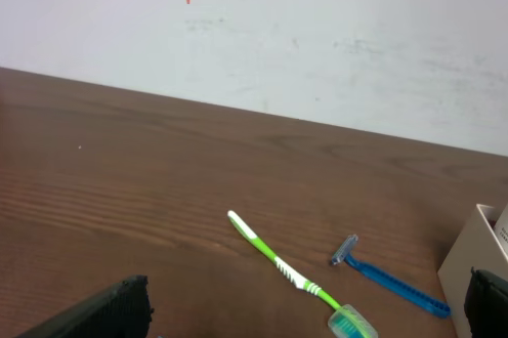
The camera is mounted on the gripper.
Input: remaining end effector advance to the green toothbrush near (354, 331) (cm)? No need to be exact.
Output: around 11cm
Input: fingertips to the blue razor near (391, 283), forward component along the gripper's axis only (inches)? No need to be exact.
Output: around 7in
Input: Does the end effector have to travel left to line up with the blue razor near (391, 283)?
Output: no
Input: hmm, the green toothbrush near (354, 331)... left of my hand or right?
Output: right
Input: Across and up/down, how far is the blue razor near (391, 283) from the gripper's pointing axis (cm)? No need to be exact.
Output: right: 9cm / down: 16cm
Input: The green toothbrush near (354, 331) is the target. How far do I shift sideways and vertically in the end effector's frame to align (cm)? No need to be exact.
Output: right: 4cm / down: 15cm
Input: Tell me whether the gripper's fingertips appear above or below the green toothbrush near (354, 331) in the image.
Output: above
